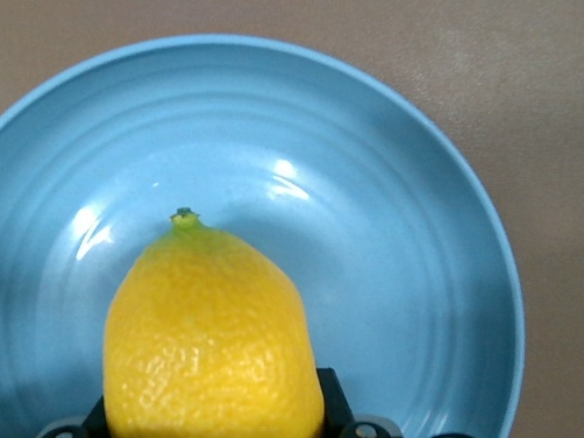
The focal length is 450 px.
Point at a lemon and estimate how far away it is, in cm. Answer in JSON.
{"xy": [214, 405], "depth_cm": 10.1}
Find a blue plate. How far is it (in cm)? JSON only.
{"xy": [294, 154], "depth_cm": 15.5}
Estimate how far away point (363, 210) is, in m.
0.156
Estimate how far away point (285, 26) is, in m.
0.159
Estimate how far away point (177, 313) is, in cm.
10.8
